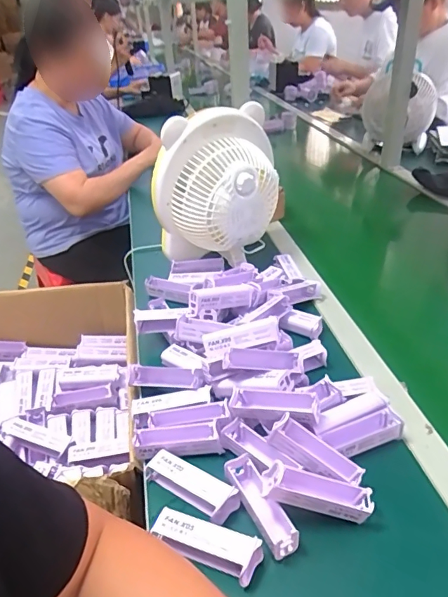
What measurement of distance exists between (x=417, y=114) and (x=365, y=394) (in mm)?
1173

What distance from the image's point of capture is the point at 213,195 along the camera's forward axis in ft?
2.568

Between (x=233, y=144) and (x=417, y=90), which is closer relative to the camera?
(x=233, y=144)

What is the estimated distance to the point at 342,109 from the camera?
198.7cm

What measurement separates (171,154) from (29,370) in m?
0.463

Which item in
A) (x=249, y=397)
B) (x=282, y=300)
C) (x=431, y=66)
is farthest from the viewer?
(x=431, y=66)

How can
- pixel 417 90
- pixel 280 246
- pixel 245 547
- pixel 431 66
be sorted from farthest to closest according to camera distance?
pixel 431 66, pixel 417 90, pixel 280 246, pixel 245 547

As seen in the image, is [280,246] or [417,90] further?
[417,90]

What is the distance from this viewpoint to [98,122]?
1.533m

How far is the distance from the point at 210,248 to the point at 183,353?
0.256 m

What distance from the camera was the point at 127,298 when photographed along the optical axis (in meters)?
0.845

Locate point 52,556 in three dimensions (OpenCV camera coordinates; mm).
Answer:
(-129, 196, 348)

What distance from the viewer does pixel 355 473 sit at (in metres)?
0.471

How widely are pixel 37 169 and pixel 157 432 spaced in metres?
1.011

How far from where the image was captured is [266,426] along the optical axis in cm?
53.2

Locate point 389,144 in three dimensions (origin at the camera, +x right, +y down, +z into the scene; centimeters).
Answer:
(51.4, -47.8, 142.3)

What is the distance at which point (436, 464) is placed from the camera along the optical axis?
0.509 metres

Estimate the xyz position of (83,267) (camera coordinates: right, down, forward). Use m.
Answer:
(-0.436, -0.096, 1.427)

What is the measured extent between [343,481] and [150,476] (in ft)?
0.686

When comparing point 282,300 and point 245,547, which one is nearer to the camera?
point 245,547

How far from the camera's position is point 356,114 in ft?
6.052

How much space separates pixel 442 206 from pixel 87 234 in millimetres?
1007

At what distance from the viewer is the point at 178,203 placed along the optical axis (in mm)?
804
